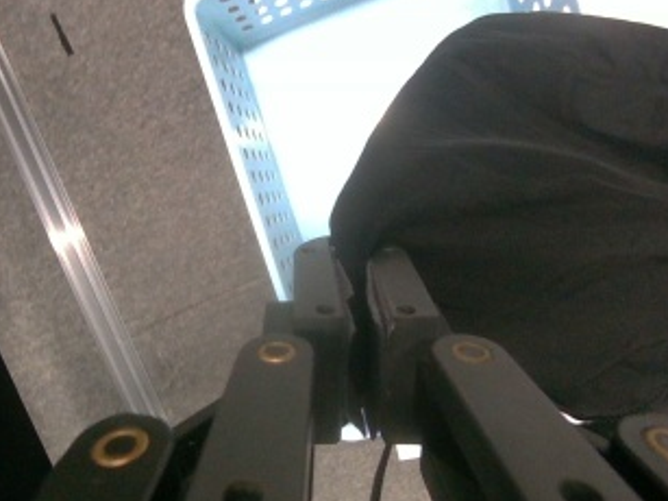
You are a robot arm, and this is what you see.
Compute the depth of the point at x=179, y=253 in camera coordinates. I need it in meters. 1.081 meters
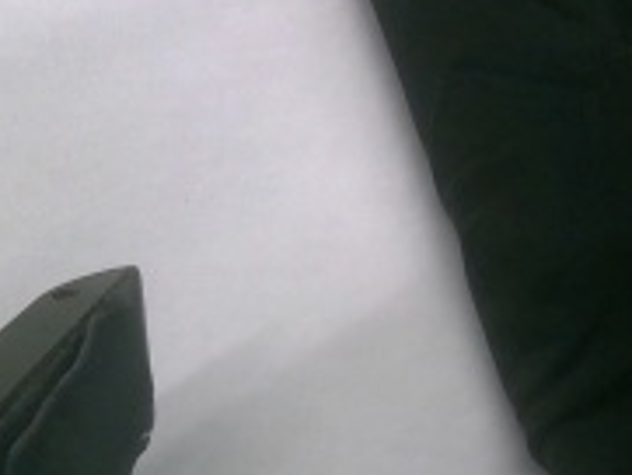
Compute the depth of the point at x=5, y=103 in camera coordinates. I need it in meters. 0.145 meters
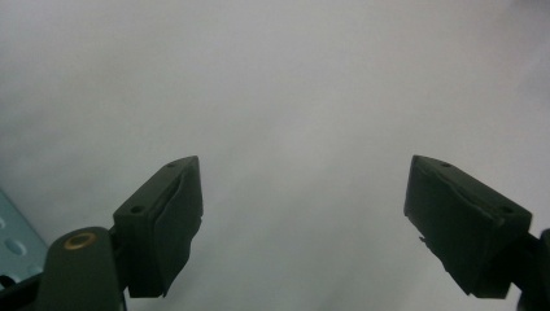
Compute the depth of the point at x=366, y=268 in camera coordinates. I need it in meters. 0.173 meters
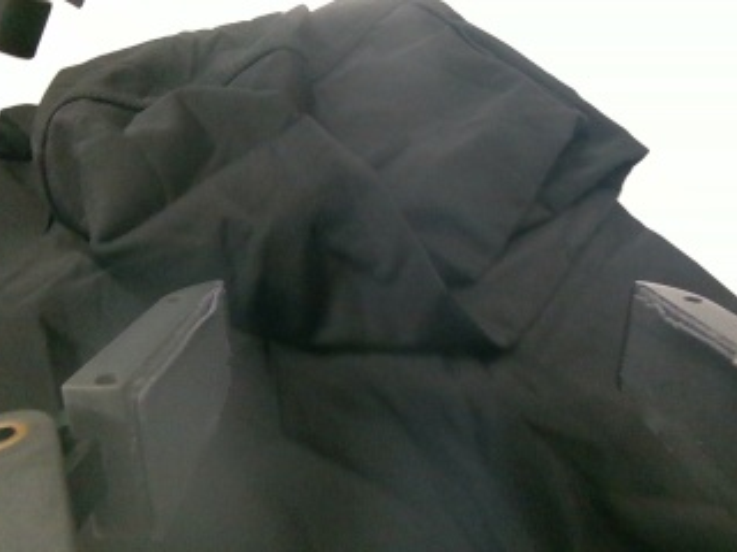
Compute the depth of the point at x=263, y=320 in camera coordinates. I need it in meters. 0.167 meters
